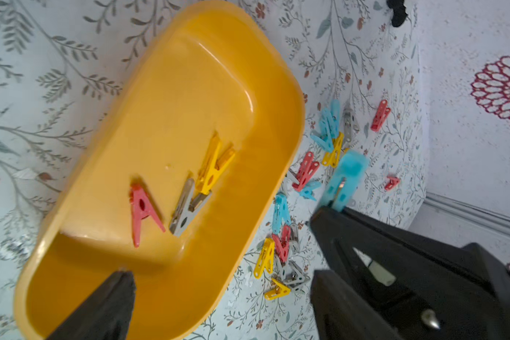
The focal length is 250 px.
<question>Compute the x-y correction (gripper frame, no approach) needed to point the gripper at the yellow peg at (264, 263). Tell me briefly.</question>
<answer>Move 5.2 centimetres right and 21.8 centimetres down.</answer>
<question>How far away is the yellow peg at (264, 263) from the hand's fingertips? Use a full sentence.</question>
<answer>Distance from the claw tips to the yellow peg at (264, 263) is estimated at 29.0 centimetres.</answer>
